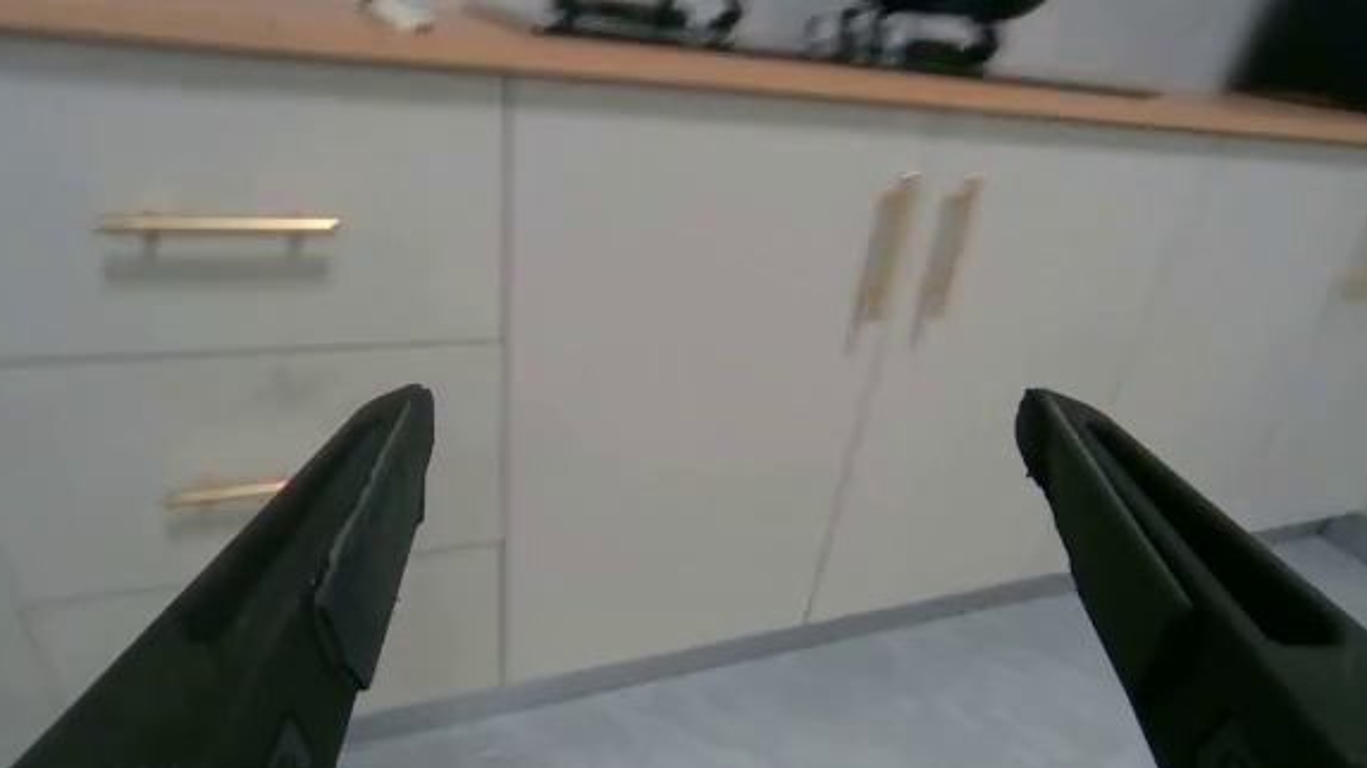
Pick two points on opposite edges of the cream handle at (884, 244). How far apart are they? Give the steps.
True size ≈ 15.6 cm
Edges: (866, 321), (902, 175)
Size in the image = √((902 − 866)² + (321 − 175)²) = 150 px
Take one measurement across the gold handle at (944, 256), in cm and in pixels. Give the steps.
True size ≈ 17.2 cm
Edges: (922, 332), (967, 179)
Size in the image = √((967 − 922)² + (332 − 179)²) = 159 px
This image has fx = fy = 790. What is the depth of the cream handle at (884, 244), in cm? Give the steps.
Distance = focal length × true size / size in the image = 790 × 15.6 / 150 = 82.2 cm
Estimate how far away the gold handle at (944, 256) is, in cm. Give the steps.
Distance = focal length × true size / size in the image = 790 × 17.2 / 159 = 85.5 cm
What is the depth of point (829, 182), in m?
0.729
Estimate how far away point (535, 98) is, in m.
0.590
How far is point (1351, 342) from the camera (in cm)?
127.8
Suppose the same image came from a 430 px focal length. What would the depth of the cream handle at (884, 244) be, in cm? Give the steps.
Distance = focal length × true size / size in the image = 430 × 15.6 / 150 = 44.7 cm
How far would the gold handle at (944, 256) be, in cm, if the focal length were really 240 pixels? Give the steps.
Distance = focal length × true size / size in the image = 240 × 17.2 / 159 = 26.0 cm
